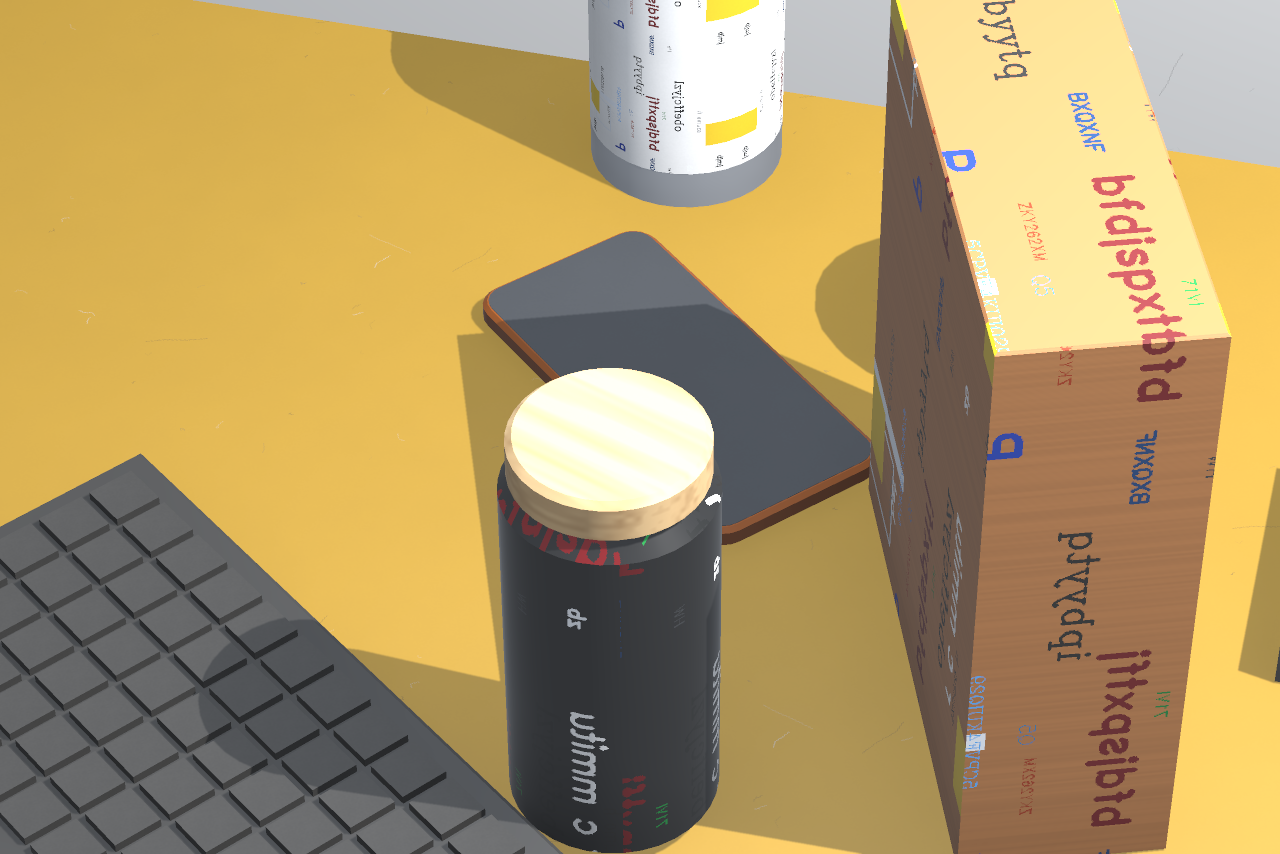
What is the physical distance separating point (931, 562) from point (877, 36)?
705 millimetres

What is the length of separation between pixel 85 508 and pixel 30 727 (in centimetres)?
9.3

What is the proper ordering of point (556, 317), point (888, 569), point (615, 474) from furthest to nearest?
1. point (556, 317)
2. point (888, 569)
3. point (615, 474)

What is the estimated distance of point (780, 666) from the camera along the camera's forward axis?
1.21 m

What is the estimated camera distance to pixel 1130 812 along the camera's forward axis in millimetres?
1140

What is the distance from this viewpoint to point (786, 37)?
183.0cm

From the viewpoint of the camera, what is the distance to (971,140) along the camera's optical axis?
3.529 ft

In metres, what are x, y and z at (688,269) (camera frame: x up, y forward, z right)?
(0.054, 1.339, 0.017)

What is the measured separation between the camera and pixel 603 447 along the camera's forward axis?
1071mm

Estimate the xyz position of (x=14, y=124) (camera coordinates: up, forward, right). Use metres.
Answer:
(0.109, 1.411, -0.226)

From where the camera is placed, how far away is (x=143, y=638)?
3.927 feet

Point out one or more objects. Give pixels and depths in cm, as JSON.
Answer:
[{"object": "jar", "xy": [611, 609], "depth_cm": 107.7}]

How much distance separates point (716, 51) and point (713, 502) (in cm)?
28.9

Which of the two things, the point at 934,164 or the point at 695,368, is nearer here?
the point at 934,164

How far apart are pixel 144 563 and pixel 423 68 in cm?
28.6

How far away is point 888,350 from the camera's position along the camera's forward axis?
119.7 centimetres

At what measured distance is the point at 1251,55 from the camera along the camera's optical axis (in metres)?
1.77

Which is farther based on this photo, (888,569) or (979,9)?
(888,569)
